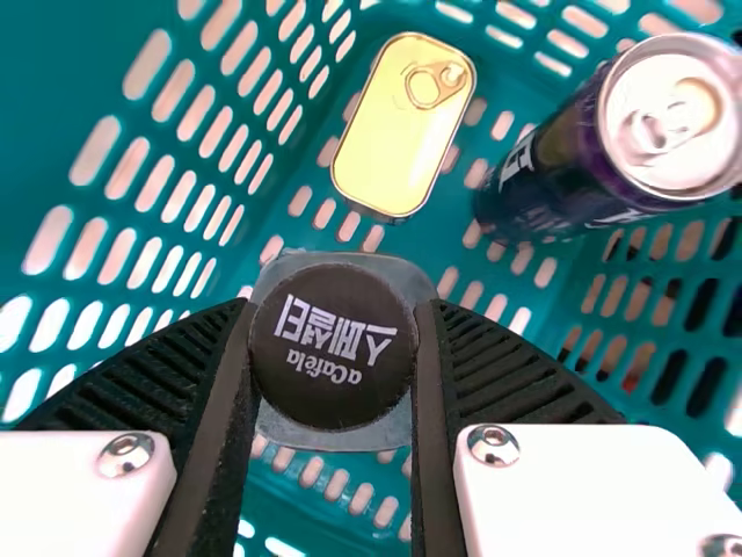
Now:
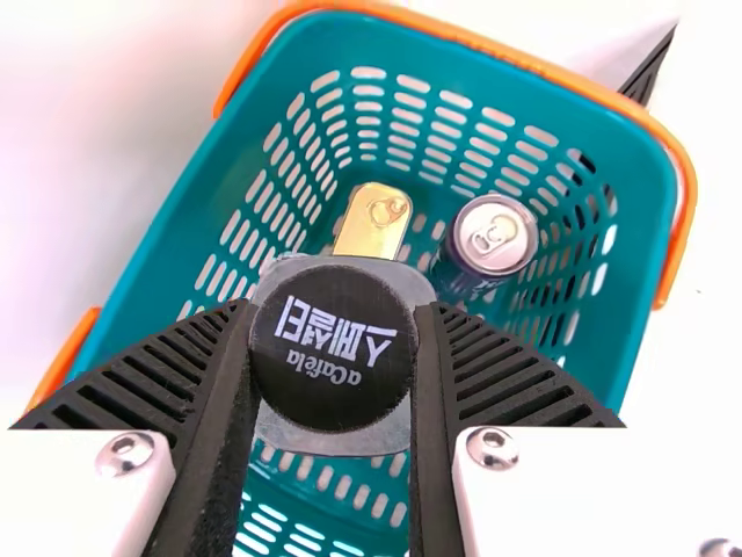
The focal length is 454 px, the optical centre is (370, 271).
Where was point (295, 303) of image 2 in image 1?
moved
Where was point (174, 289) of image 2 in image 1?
[8, 180]
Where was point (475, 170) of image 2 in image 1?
[588, 21]
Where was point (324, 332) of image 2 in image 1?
moved
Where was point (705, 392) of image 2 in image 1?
out of view
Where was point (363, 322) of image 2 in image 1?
moved
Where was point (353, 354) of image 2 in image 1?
moved
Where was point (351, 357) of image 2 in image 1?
moved
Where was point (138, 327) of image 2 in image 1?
out of view
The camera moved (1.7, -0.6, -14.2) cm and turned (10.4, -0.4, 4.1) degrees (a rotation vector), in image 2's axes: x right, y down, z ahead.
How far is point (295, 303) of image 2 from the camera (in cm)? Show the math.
Match in image 1: it moved, so can't triangulate
Depth by eye ≈ 10.5 cm
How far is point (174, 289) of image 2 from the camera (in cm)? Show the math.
Match in image 1: (8, 180)
Lens distortion: small
Corrected for the turn = (8, 180) rotated by (-10.4, 0.4, -4.1) degrees = (16, 289)
Parallax in x = 16 − 174 = -158 px
Pixels from centre = 16 − 370 = -354 px
Depth = (focal length × move right − pixels from centre × move ahead) / parallax = (454 × 1.7 − (-354) × (-14.2)) / (-158) = (771.8 − 5026.8) / (-158) = -4255 / (-158) = 26.9 cm
